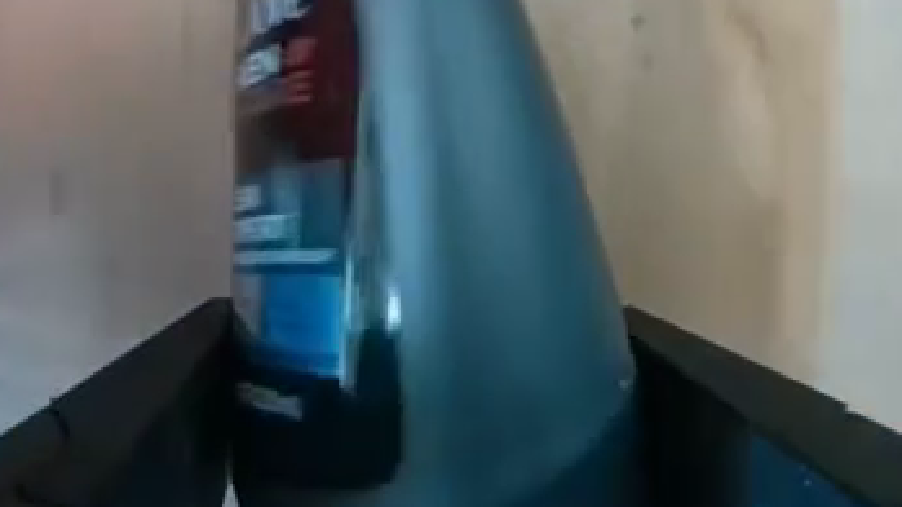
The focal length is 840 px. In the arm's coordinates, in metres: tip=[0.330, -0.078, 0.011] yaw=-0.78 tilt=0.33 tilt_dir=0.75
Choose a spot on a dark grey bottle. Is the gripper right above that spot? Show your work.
Dark grey bottle: pixel (401, 210)
Where the gripper would land: (422, 337)
Error right in the image: about -0.006 m
Error up in the image: about 0.018 m
Image right, in the arm's axes = (cos(yaw), sin(yaw)) = (cos(-0.78), sin(-0.78)) = (0.711, -0.703)
Image up, in the arm's axes = (-sin(yaw), cos(yaw)) = (0.703, 0.711)
Move = error right * image right + error up * image up = -0.006 * (0.711, -0.703) + 0.018 * (0.703, 0.711) = (0.008, 0.017) m
Target = tip + move = (0.330, -0.078) + (0.008, 0.017) = (0.338, -0.061) m
Length of the move = sqrt(0.008^2 + 0.017^2) = 0.019 m
Lined up (within 0.02 m)? 0.019 < 0.02, so yes
